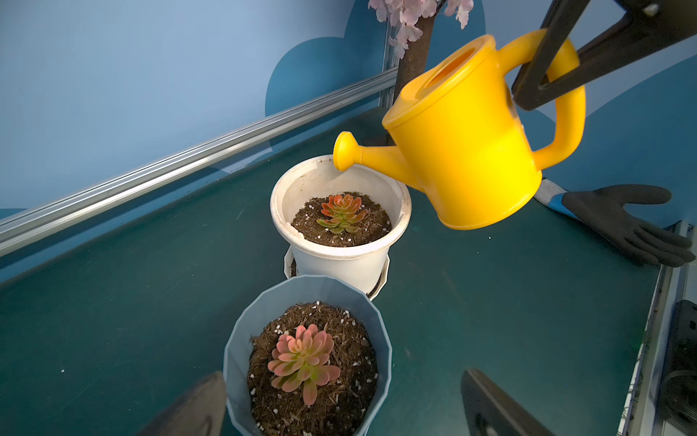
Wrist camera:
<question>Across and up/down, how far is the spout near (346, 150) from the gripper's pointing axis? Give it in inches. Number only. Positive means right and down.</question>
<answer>0.1, -1.7</answer>
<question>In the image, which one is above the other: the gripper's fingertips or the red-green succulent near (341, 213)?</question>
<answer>The red-green succulent near (341, 213)</answer>
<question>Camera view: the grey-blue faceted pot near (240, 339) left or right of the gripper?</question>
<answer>left</answer>
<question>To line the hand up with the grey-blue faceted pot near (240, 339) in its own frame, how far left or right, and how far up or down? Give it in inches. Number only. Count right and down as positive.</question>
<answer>-3.6, 3.5</answer>
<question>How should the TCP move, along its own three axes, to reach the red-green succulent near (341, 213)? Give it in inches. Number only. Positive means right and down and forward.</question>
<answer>-0.2, 1.2, 8.8</answer>
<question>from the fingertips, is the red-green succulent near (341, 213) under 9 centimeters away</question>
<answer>No</answer>
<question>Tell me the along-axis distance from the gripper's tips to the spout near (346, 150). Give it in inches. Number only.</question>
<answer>8.4</answer>
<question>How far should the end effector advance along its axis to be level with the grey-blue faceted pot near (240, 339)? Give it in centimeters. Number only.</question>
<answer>9.1</answer>
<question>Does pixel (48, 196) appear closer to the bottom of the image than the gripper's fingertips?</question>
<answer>No</answer>
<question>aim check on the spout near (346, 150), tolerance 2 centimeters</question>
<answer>No</answer>
